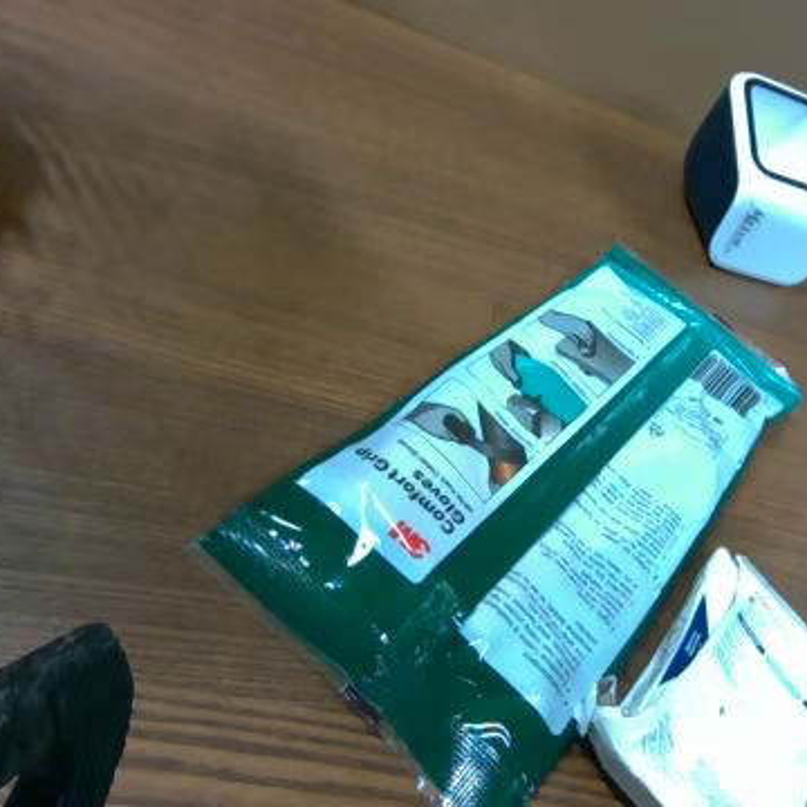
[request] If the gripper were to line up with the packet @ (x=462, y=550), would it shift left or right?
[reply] left
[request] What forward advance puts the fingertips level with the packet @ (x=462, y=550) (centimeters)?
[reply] 14.7 cm
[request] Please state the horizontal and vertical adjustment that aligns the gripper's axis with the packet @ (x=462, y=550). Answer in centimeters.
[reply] 1.5 cm left and 9.4 cm down
